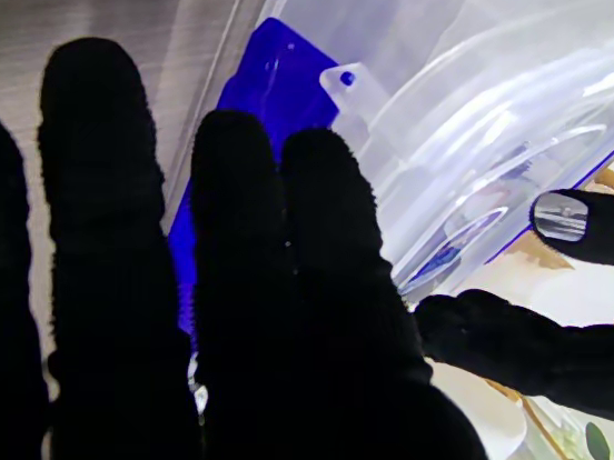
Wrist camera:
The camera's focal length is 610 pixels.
Compared to the spot at pixel (199, 7), how much farther from the lens is the spot at pixel (196, 101)? Report lengths in m.
0.035 metres
Check whether the distance from the camera to the spot at pixel (12, 119) is below 0.079 metres.
no
Can you estimate how far the spot at pixel (284, 211) is from the spot at pixel (551, 349)? Report lengths in m.
0.154 metres
